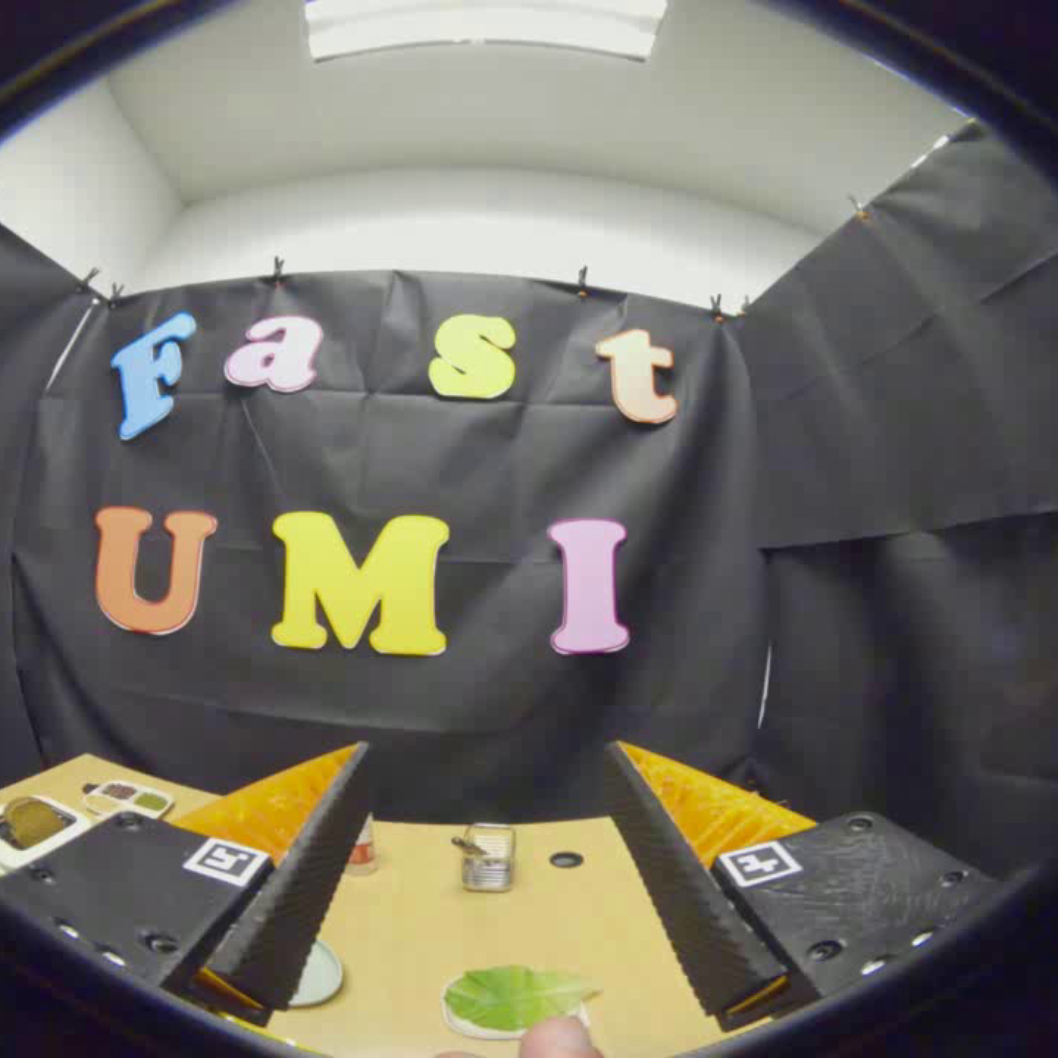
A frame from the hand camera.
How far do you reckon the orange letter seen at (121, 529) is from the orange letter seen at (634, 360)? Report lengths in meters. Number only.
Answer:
1.309
